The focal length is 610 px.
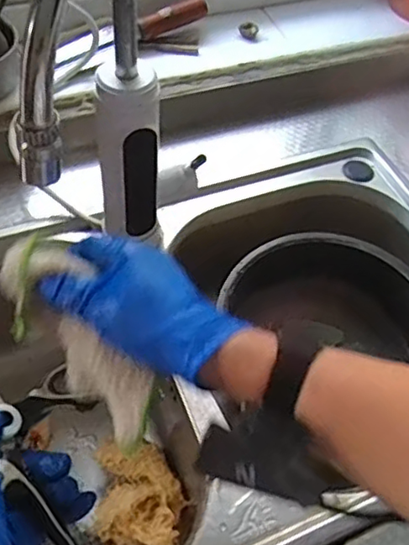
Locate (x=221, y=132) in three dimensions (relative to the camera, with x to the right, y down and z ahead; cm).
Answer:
(2.6, -21.7, 92.9)

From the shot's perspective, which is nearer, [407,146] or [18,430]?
[18,430]

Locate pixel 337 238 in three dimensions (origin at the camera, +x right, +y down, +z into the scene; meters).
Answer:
(0.150, -0.038, 0.683)

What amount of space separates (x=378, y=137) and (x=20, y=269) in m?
0.583

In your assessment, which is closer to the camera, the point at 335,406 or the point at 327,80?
the point at 335,406

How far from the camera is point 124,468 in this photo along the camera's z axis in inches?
26.33

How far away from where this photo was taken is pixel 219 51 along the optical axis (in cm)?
76.8

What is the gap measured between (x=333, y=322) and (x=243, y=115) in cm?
33.9

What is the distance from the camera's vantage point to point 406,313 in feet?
2.238

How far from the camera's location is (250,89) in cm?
87.7

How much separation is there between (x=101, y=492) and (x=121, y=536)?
0.069 metres

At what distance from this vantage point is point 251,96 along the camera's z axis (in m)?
0.883

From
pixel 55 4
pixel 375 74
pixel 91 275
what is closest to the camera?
pixel 55 4

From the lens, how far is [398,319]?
697 mm

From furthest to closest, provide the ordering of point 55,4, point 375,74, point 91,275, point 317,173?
point 375,74 > point 317,173 > point 91,275 > point 55,4

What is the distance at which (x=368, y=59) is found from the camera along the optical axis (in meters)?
0.809

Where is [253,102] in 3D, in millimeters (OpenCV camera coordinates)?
(72, -252, 890)

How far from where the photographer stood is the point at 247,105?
89.3 cm

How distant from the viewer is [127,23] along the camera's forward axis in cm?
44.9

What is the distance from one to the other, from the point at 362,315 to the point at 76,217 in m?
0.359

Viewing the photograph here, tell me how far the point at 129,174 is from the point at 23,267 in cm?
16.5

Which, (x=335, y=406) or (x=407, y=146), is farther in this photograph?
(x=407, y=146)

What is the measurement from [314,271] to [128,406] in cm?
42.2
